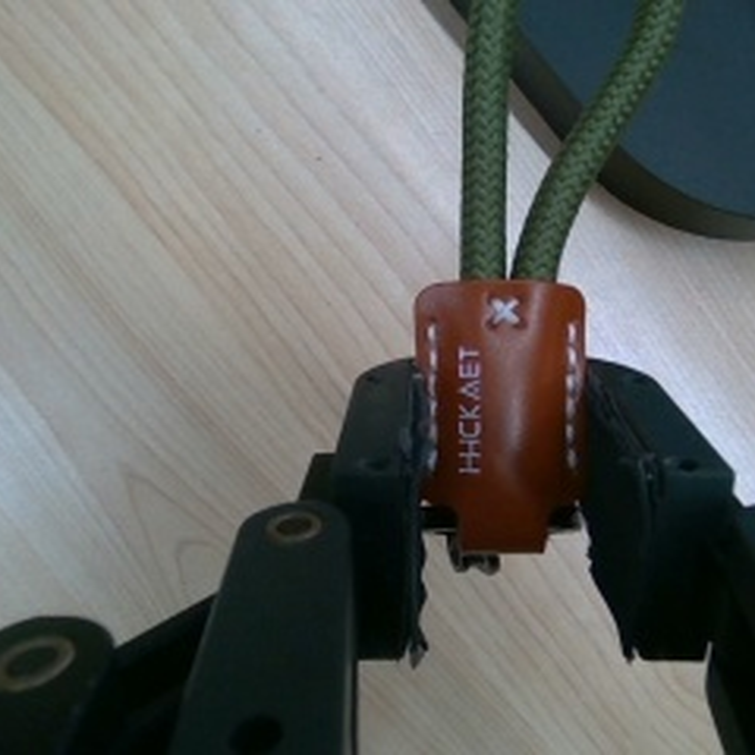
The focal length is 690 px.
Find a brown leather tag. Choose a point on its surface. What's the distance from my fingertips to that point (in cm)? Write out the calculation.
Where the fingertips would meet: pixel (496, 416), depth ≈ 11.2 cm
Brown leather tag: pixel (501, 360), depth ≈ 9.3 cm
Forward = object depth - fingertip depth = 9.3 - 11.2 = -1.9 cm
Right of the fingertips ≈ -0.1 cm
Down from the fingertips ≈ -0.9 cm
Straight-line distance = √(forward² + right² + down²) = √((-1.9)² + (-0.1)² + (-0.9)²) = 2.1 cm
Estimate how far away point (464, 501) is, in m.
0.094
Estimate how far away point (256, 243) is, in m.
0.228
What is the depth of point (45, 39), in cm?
22.8
